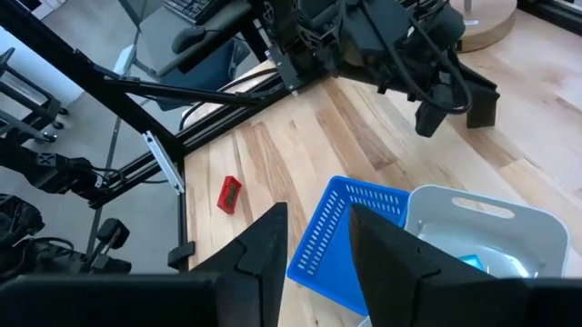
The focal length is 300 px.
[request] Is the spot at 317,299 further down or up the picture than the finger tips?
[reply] down
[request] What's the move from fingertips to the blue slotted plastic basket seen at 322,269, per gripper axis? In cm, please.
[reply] right 3.2 cm / down 22.7 cm / forward 24.0 cm
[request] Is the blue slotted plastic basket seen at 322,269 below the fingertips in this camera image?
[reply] yes
